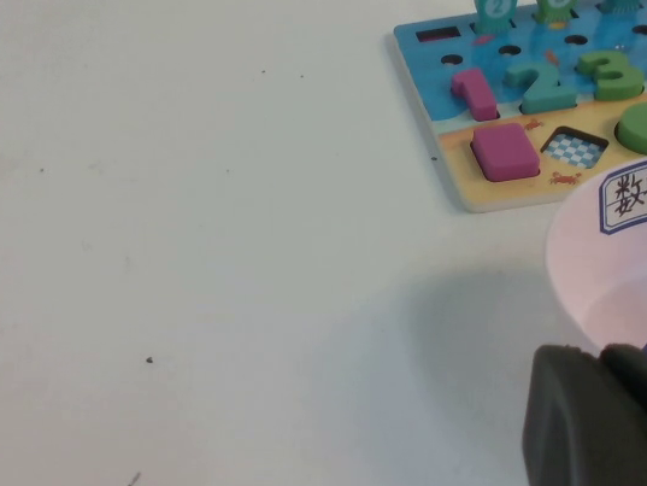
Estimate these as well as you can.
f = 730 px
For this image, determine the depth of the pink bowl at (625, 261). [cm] Around 31.8 centimeters.
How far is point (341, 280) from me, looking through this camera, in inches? Around 13.7 inches.
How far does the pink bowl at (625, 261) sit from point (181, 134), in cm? Around 26.2 centimeters.
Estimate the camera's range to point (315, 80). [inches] Around 19.0 inches.
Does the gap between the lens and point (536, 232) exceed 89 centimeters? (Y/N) N.
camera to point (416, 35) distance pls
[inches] Around 19.8 inches.
